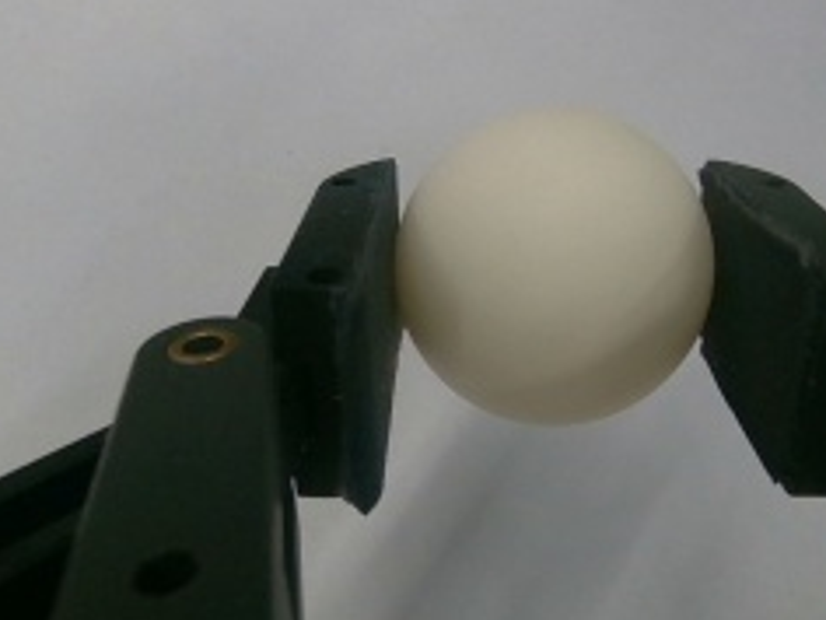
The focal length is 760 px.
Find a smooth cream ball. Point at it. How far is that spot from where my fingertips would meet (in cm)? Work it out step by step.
Where the fingertips would meet: pixel (533, 257), depth ≈ 10.8 cm
Smooth cream ball: pixel (554, 232), depth ≈ 9.6 cm
Forward = object depth - fingertip depth = 9.6 - 10.8 = -1.2 cm
Right of the fingertips ≈ 0.2 cm
Down from the fingertips ≈ -0.3 cm
Distance = sqrt(forward^2 + right^2 + down^2) = sqrt((-1.2)^2 + 0.2^2 + (-0.3)^2) = 1.3 cm
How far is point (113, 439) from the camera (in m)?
0.07
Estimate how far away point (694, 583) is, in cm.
14.7
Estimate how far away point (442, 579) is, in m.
0.14
